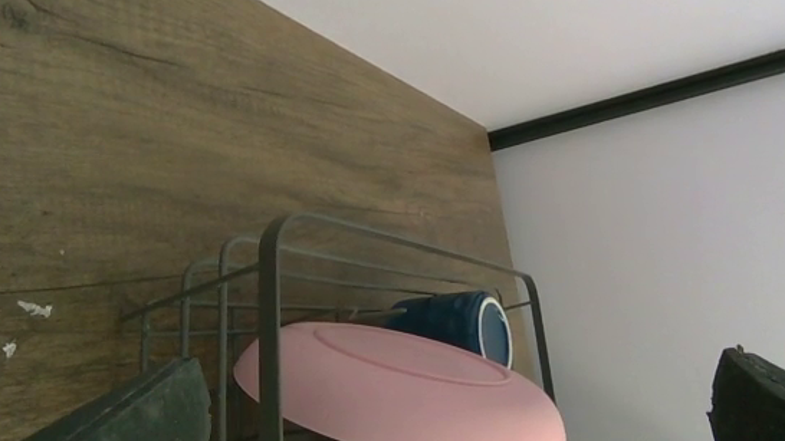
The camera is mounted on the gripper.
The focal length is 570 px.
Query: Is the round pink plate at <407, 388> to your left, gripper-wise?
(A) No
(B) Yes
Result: B
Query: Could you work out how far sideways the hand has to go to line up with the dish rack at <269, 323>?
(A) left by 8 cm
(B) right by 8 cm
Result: A
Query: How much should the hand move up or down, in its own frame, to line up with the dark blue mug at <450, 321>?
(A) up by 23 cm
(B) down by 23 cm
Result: B
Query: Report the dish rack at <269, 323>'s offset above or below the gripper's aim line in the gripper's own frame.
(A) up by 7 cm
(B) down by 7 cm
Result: B
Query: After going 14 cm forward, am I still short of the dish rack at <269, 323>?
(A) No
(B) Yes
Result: A
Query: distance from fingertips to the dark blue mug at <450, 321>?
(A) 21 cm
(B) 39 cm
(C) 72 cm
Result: B
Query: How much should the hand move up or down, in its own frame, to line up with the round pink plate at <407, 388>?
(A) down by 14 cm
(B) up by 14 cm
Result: A
